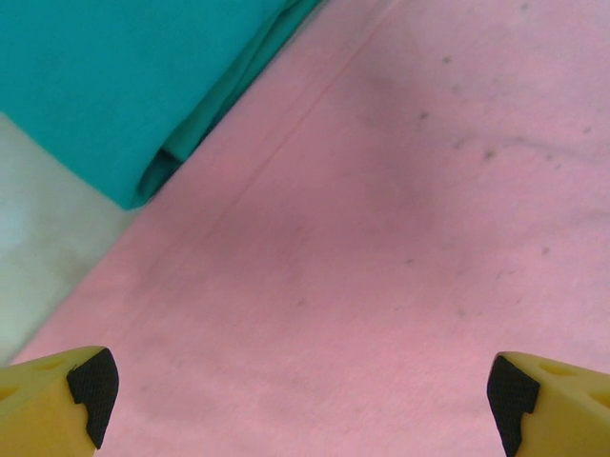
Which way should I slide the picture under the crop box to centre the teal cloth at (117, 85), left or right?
right
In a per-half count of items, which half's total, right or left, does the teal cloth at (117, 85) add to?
left
